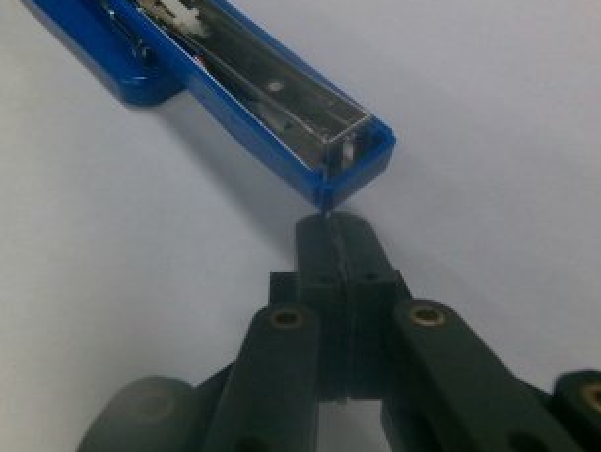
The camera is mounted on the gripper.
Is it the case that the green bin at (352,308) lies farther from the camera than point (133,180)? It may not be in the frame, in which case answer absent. absent
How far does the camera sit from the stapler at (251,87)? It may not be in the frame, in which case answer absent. Approx. 10.8 cm.
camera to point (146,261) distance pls Approx. 12.2 cm.
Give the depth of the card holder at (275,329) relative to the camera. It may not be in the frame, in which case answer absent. absent
